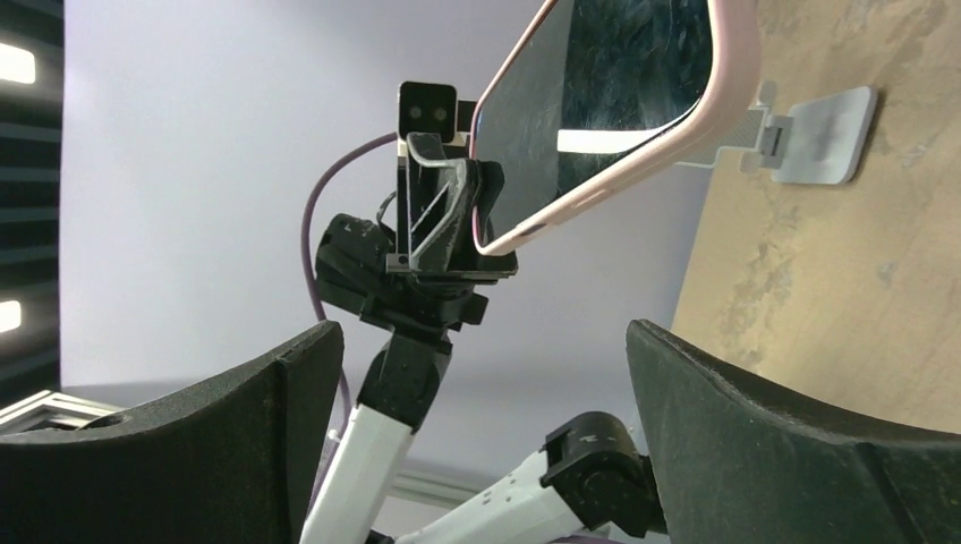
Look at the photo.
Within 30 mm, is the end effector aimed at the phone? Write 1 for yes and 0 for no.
0
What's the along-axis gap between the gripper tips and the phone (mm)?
Roughly 39 mm
